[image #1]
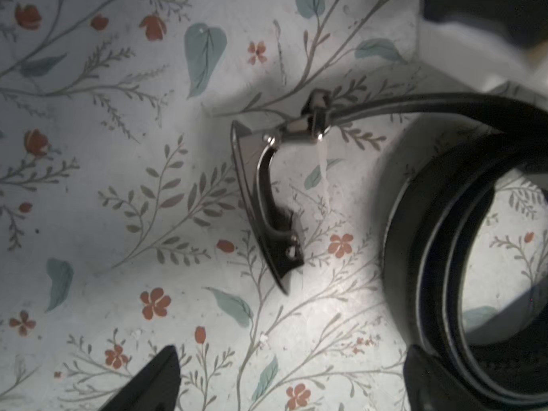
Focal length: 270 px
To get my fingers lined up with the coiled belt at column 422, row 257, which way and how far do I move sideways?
Right: 59 mm.
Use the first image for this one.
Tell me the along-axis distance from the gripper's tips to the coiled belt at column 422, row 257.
36 mm.
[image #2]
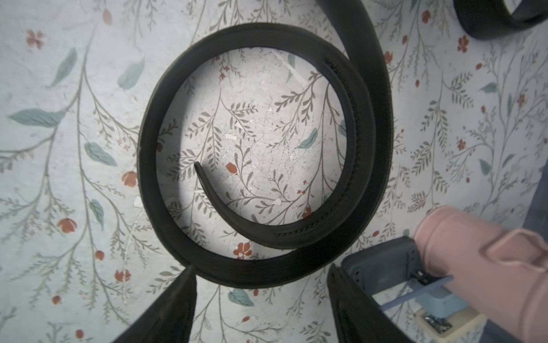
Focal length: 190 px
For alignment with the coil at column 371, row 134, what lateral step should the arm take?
Right: 93 mm.
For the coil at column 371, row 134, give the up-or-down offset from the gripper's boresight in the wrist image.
Up: 36 mm.
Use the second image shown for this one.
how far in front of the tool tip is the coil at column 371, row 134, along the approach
105 mm.
